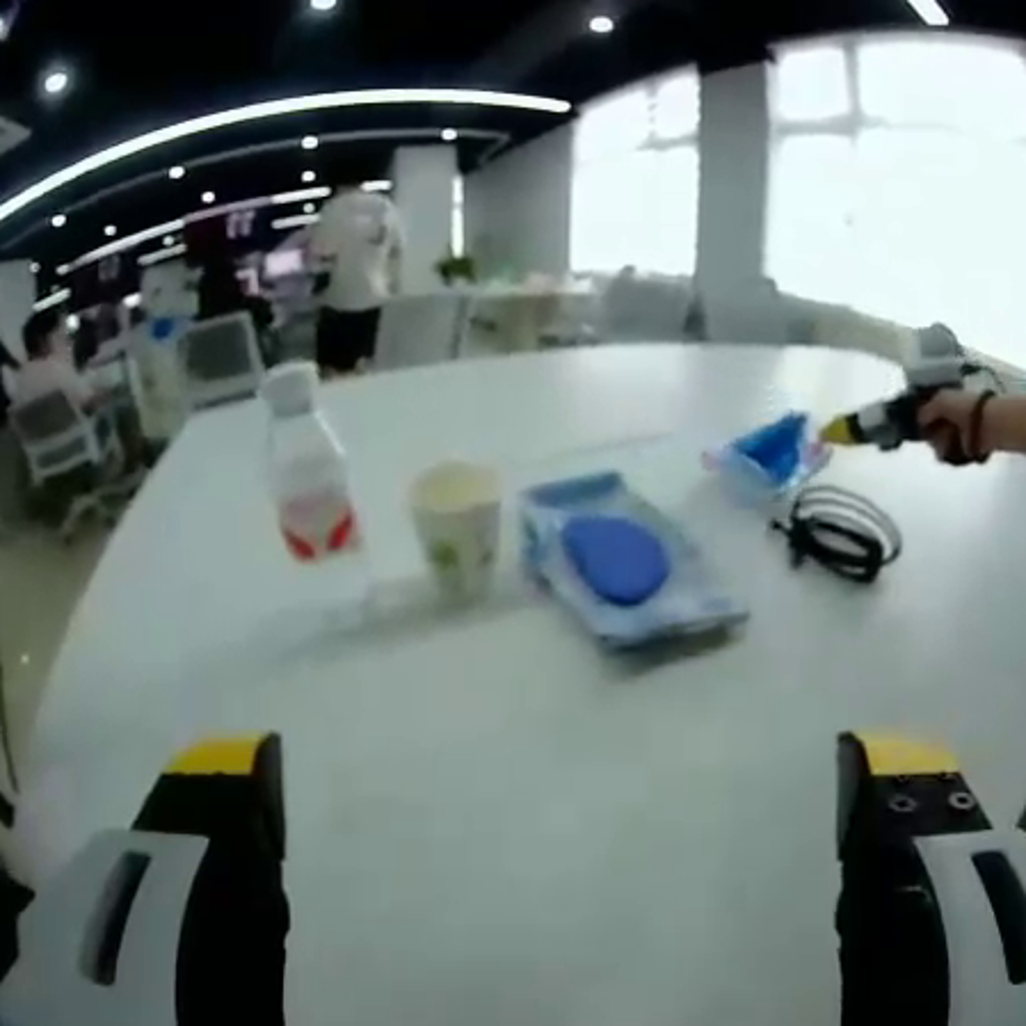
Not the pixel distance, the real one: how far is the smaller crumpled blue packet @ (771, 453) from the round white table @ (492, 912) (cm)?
45.6 centimetres.
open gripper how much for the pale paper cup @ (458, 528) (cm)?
5.3 centimetres.
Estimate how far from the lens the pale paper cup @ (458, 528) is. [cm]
29.4 centimetres.
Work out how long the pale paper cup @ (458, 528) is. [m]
0.095 metres.
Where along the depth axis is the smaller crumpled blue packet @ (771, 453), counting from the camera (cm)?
45.6 centimetres.
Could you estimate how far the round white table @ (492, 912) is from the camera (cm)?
15.5 centimetres.
